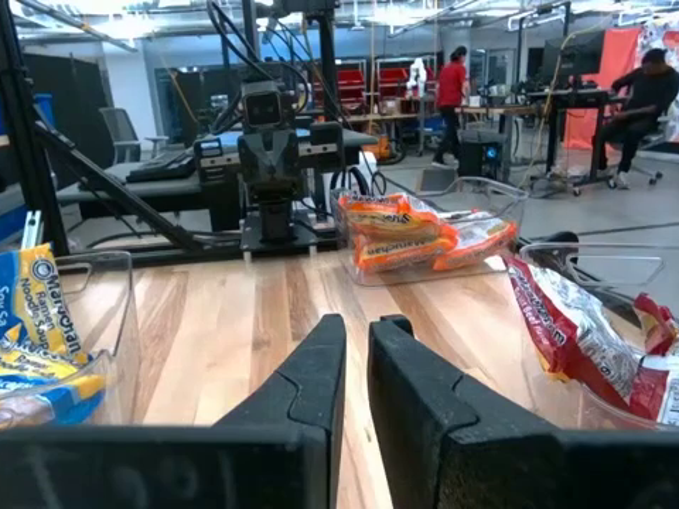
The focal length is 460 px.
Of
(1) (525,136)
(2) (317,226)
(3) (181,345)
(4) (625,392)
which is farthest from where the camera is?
(1) (525,136)

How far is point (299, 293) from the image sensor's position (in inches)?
23.72

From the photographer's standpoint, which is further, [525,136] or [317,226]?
[525,136]

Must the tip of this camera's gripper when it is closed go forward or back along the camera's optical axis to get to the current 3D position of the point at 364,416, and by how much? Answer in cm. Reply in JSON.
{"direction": "forward", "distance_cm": 25.9}

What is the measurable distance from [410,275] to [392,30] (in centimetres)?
508.3

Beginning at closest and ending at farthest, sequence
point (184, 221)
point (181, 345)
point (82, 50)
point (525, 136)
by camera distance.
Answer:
point (181, 345) → point (184, 221) → point (82, 50) → point (525, 136)

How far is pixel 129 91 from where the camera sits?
14.723 feet

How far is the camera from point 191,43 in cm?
451.7

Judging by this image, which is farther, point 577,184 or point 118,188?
point 577,184

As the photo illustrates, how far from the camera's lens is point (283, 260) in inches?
28.54

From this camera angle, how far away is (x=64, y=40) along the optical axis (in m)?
4.22

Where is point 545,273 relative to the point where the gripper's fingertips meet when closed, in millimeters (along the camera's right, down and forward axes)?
(140, -6, 218)

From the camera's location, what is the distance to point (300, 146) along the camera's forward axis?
1.959ft

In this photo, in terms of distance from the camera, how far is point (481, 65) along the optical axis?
519.2 cm

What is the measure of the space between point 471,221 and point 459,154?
15.743ft

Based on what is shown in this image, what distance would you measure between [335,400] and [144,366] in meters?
0.43

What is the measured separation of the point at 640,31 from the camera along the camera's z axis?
197.89 inches

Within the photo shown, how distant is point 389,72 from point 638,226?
9.766ft

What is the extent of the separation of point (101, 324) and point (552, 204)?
13.855 feet

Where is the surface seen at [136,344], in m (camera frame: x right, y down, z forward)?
(-0.222, 0.098, 0.484)

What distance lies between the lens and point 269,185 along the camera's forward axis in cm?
72.0

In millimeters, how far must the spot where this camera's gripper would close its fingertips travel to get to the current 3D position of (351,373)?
329

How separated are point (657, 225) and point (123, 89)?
4797mm

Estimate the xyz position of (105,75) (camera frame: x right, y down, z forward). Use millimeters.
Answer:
(-2328, -1778, 4382)

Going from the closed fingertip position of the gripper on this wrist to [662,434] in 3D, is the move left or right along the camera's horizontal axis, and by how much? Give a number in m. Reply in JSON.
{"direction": "right", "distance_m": 0.022}

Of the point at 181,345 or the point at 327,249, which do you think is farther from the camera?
the point at 327,249

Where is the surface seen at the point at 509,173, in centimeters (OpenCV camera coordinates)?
(182.7, -87.5, 506.9)
